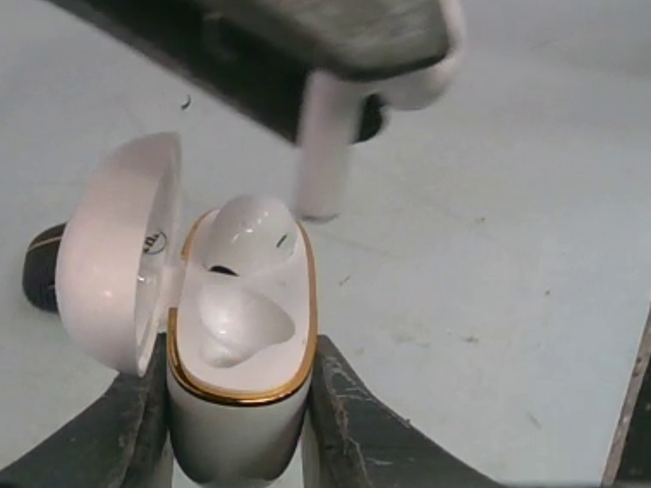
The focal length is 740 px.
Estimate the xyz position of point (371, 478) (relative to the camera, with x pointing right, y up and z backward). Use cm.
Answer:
(0.5, -2.4, -7.7)

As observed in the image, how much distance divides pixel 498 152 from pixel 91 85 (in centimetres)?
24.8

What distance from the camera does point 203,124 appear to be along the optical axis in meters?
0.398

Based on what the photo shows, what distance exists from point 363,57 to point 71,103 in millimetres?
399

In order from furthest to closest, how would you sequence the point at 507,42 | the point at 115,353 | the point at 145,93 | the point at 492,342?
the point at 145,93 → the point at 507,42 → the point at 492,342 → the point at 115,353

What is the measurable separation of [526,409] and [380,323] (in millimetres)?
65

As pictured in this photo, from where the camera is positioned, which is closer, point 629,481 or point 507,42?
point 629,481

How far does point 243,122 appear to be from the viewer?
1.288 feet

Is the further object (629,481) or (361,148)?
(361,148)

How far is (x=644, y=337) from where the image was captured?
10.92 inches

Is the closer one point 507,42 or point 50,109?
point 507,42

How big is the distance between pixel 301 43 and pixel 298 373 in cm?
4.9

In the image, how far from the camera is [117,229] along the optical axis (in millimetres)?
100

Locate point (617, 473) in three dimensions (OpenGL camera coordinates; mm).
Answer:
(95, -75, -249)

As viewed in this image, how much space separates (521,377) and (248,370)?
0.631ft

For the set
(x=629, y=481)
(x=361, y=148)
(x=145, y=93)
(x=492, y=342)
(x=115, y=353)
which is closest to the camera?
(x=115, y=353)

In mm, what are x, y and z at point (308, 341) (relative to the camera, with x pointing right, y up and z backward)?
(-3, -14, -110)

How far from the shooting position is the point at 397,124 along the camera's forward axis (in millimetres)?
369

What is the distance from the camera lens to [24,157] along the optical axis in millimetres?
411

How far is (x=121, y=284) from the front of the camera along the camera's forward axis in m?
0.096

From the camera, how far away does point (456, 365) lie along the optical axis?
28.1cm

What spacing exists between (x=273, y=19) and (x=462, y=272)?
24.4 cm

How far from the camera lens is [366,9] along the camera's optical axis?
74mm
